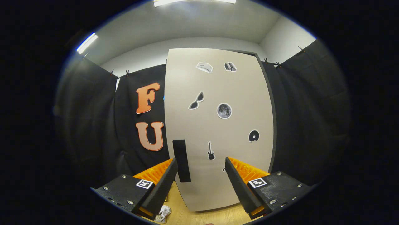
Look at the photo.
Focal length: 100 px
How far does the camera sit from pixel [126, 62]? A rough figure will do.
1161 mm
What depth would a depth sensor at the camera report for pixel [139, 133]? A rough figure will do.
780 mm
depth of pixel [142, 64]
A rough figure will do.
1152 mm
Give me the depth of pixel [152, 132]. A rough figure will do.
772 mm
Please give distance of pixel [273, 54] from pixel [123, 114]. A rough figure will do.
2303 mm
